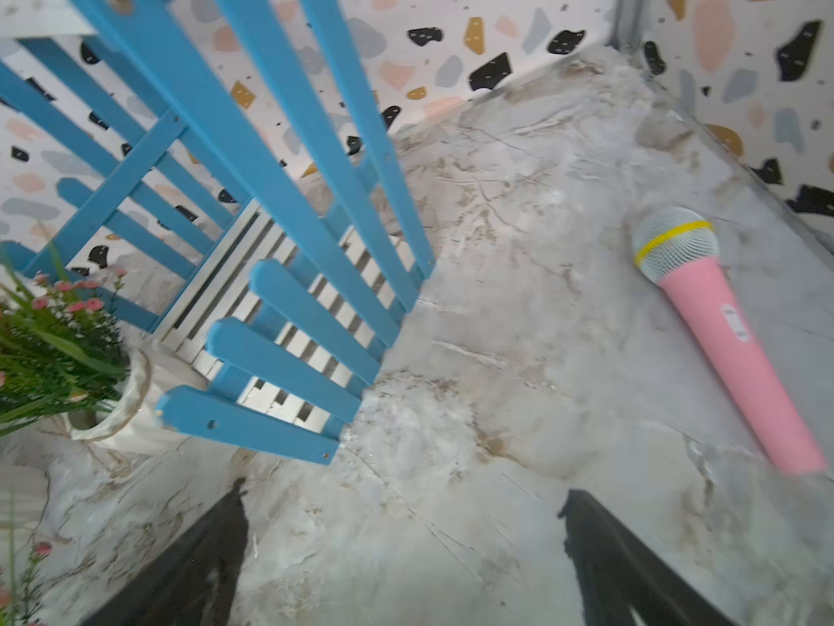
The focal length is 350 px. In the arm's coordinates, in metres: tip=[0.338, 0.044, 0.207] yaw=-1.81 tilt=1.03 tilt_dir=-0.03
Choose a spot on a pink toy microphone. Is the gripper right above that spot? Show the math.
Pink toy microphone: at (676, 246)
Where the gripper would land: (493, 525)
Offset right in the image: about 0.152 m
Offset up in the image: about 0.161 m
Image right, in the arm's axes = (cos(yaw), sin(yaw)) = (cos(-1.81), sin(-1.81)) = (-0.237, -0.972)
Image up, in the arm's axes = (-sin(yaw), cos(yaw)) = (0.972, -0.237)
Move = offset right * image right + offset up * image up = 0.152 * (-0.237, -0.972) + 0.161 * (0.972, -0.237) = (0.120, -0.186) m
Goal = tip + move = (0.338, 0.044) + (0.120, -0.186) = (0.458, -0.142) m
Distance to move = sqrt(0.120^2 + (-0.186)^2) = 0.221 m
Lined up (within 0.02 m)? 0.221 >= 0.02, so no
